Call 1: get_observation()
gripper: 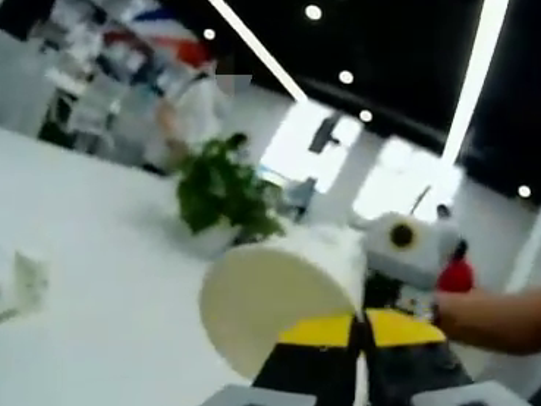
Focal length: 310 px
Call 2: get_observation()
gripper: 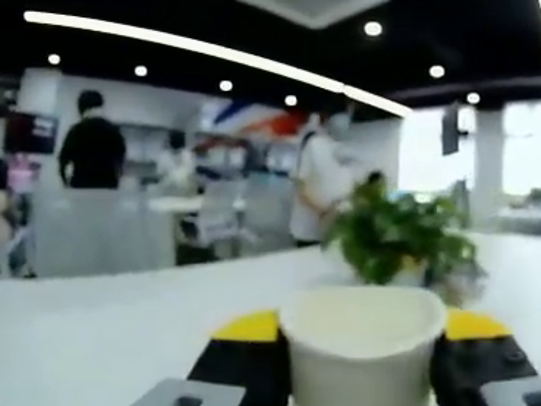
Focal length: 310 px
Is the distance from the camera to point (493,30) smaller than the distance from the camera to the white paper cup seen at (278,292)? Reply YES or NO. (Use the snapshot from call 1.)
NO
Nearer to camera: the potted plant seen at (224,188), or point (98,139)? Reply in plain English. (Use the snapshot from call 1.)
Should be the potted plant seen at (224,188).
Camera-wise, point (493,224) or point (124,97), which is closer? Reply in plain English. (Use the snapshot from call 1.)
That would be point (124,97).
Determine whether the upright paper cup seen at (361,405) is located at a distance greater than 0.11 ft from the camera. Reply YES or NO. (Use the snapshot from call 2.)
YES
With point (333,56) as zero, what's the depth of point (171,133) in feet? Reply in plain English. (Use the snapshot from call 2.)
Around 2.8 ft deeper.
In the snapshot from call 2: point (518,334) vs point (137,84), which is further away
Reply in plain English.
Point (137,84).
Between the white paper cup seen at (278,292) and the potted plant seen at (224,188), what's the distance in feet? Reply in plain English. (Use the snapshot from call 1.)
They're about 2.3 ft apart.
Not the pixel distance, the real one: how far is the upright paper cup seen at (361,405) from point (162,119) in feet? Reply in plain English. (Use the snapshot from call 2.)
Looks like 17.6 ft.
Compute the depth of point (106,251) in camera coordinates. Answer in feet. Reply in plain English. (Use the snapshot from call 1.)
Around 2.0 ft.
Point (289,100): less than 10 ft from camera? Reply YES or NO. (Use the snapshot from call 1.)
NO
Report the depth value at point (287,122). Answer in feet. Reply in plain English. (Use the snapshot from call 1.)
I'd estimate 19.5 ft.
